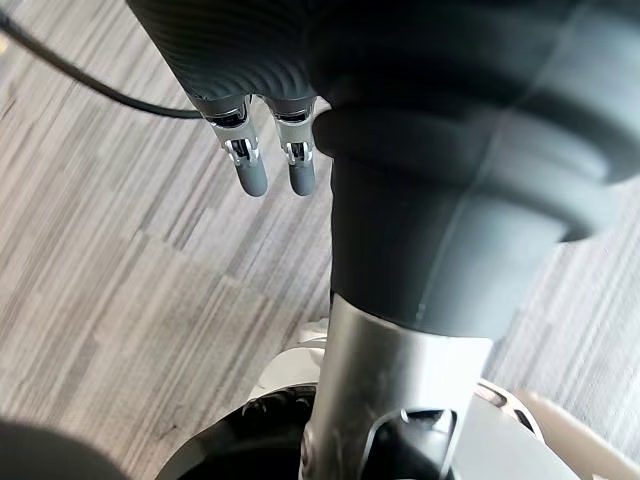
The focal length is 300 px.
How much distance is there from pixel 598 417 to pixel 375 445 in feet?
2.20

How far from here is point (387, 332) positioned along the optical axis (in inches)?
2.36

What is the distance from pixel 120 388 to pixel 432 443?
638mm

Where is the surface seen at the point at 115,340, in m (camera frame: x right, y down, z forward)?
(-0.378, 0.162, 0.536)

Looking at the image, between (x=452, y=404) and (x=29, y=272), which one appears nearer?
(x=452, y=404)

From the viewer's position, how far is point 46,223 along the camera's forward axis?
54.9cm

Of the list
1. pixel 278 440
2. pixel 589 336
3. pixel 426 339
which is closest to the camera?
pixel 426 339

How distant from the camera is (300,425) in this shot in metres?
0.09

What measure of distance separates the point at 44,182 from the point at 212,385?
48.4cm

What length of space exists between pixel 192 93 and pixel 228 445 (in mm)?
109

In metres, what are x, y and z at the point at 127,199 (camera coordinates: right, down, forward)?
(-0.370, -0.091, 0.556)

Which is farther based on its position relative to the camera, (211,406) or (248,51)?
(211,406)

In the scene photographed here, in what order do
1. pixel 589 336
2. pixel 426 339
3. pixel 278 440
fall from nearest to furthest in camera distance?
pixel 426 339
pixel 278 440
pixel 589 336

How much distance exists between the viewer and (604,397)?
0.51 m

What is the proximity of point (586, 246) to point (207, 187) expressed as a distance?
68.3 centimetres

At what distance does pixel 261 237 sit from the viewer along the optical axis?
554mm

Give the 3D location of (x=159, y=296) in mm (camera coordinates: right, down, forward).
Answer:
(-304, 85, 543)

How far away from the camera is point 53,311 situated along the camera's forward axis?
0.54m

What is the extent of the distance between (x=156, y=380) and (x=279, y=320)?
23.7cm

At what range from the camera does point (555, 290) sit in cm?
52.4

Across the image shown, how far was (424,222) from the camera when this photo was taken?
0.05 metres

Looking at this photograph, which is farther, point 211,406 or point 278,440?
point 211,406

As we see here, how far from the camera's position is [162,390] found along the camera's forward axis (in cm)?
53.0
